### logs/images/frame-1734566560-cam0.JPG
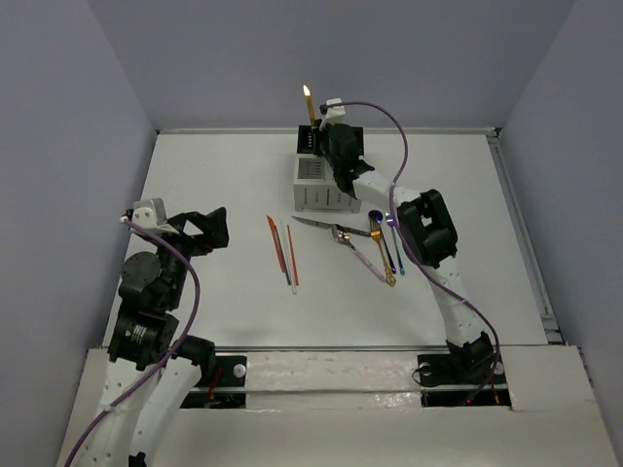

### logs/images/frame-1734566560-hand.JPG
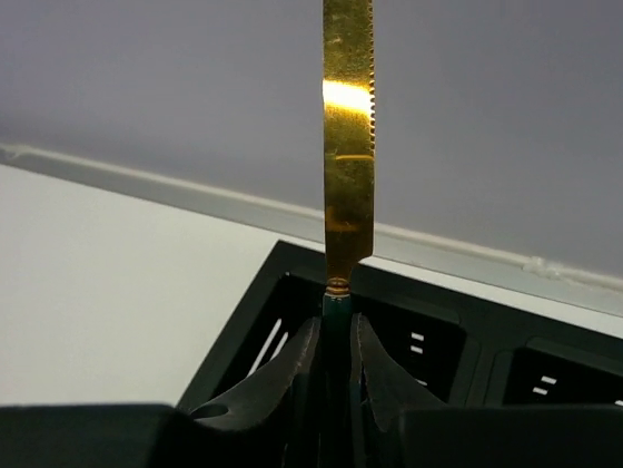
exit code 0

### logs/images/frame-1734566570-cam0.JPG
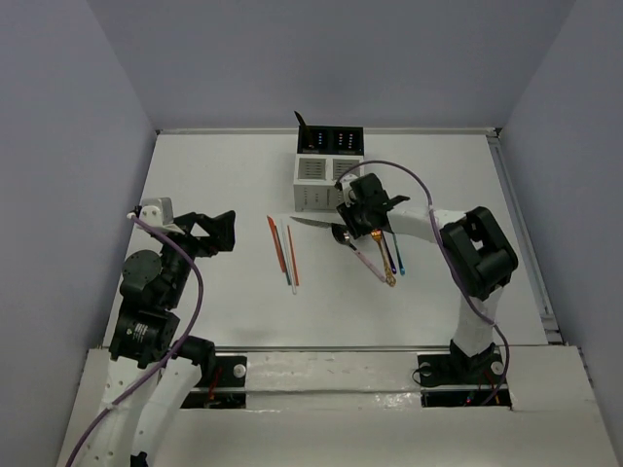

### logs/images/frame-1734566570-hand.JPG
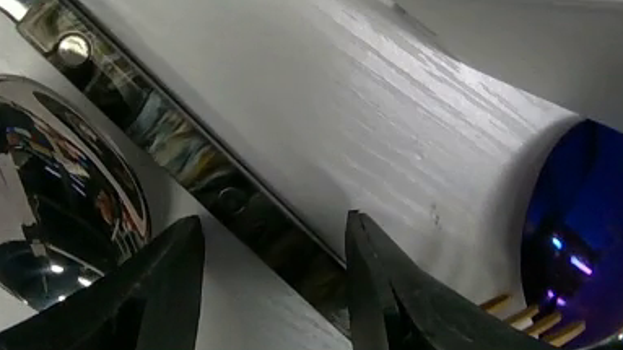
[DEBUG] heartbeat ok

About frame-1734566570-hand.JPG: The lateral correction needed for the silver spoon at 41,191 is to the left.
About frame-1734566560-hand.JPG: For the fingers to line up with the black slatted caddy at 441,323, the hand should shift 3.7 cm right.
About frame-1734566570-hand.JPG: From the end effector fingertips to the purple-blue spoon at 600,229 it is 7.4 cm.
